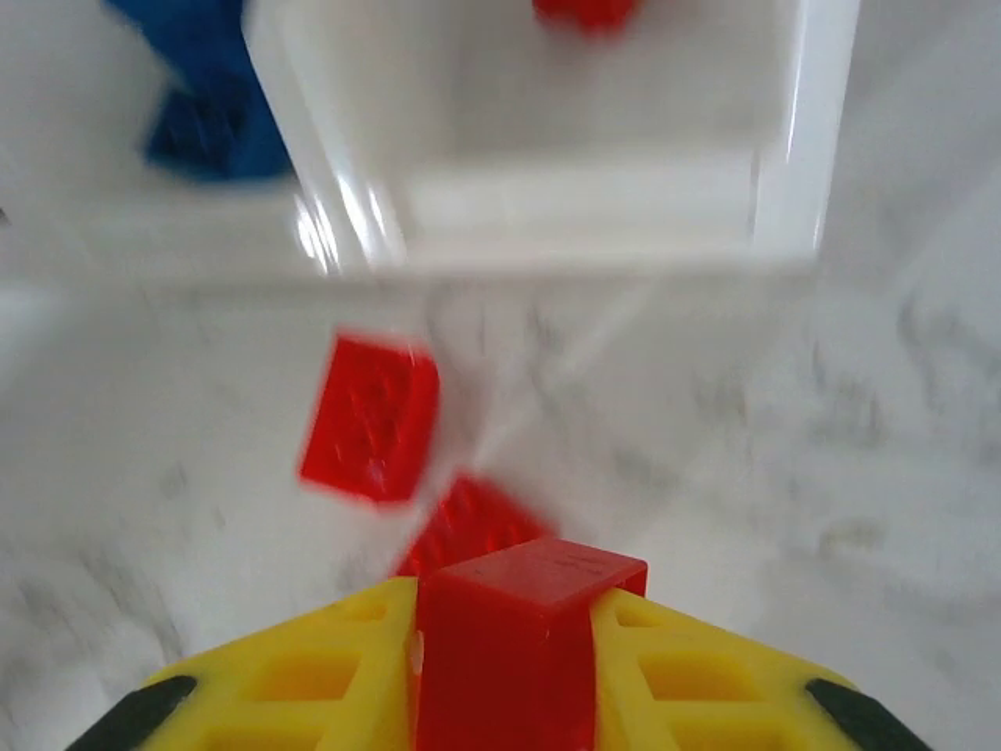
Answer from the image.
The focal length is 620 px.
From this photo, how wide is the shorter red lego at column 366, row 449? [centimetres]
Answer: About 3.5 cm.
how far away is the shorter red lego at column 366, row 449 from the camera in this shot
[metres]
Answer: About 0.181 m from the camera.
